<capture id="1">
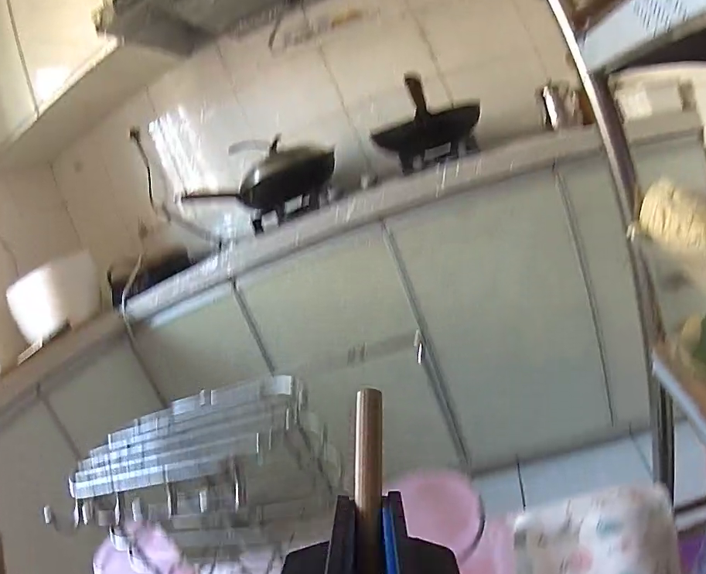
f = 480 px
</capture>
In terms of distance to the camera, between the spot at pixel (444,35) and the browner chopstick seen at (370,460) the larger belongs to the spot at pixel (444,35).
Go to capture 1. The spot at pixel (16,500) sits 0.728 m from the camera.
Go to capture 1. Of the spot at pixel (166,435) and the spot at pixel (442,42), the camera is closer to the spot at pixel (166,435).
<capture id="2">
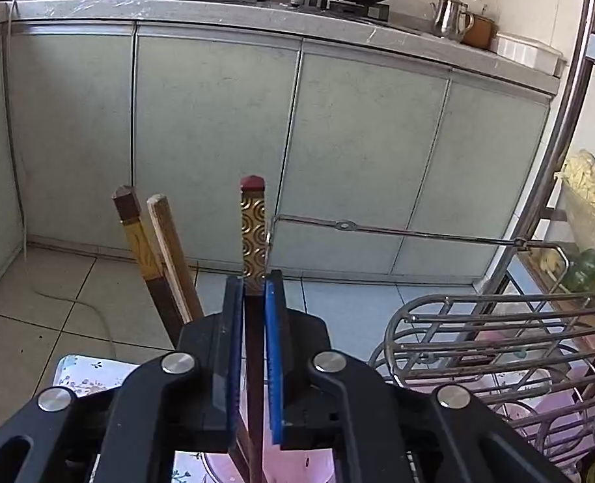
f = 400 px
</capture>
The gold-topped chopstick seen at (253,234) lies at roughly 0.110 m from the camera.
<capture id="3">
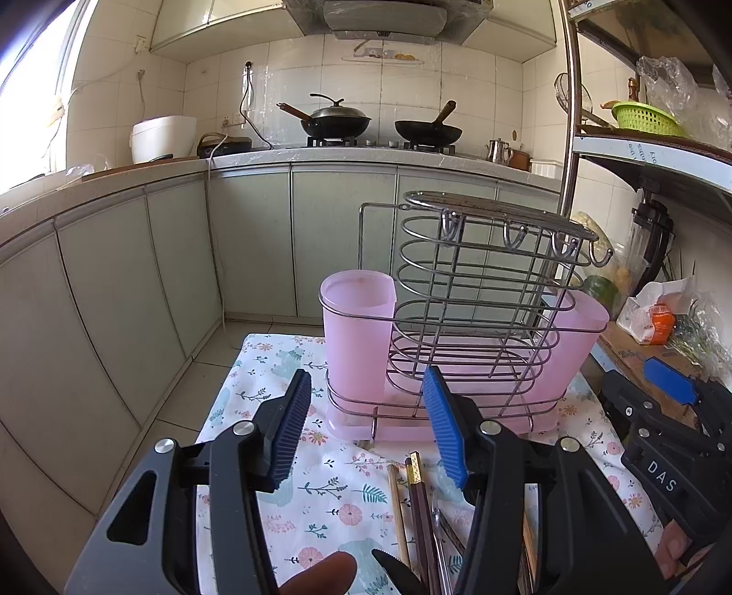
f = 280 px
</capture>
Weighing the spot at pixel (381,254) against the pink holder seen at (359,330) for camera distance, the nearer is the pink holder seen at (359,330).
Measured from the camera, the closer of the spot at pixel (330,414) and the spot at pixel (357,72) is the spot at pixel (330,414).
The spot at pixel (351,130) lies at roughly 1.103 m from the camera.
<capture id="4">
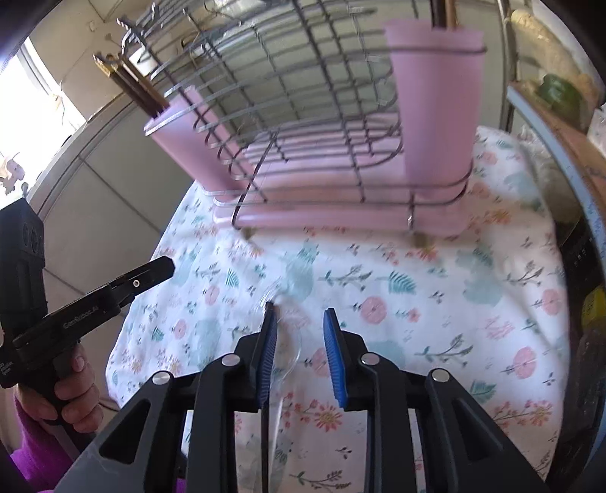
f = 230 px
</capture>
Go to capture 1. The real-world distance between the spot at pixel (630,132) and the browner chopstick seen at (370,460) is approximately 1.040 m.
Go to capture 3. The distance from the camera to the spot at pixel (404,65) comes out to 1.140 m.
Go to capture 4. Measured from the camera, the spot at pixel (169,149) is 0.180 m away.
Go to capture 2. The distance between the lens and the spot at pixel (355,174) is 1.055 m.
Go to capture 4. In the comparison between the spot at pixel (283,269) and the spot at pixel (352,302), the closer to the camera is the spot at pixel (352,302).
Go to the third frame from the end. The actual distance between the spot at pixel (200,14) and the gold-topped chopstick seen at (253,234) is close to 0.856 m.
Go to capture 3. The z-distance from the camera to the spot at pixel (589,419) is 0.265 m.
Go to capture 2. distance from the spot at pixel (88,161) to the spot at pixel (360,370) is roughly 1.069 m
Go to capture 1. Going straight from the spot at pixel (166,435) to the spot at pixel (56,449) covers 0.917 m.
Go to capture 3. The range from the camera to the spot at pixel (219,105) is 1.218 m.
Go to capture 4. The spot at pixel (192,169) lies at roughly 0.204 m from the camera.
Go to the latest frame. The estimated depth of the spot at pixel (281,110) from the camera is 0.978 m.
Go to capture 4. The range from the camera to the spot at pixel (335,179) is 0.208 m.
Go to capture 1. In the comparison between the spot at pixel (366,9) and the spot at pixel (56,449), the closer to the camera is the spot at pixel (56,449).
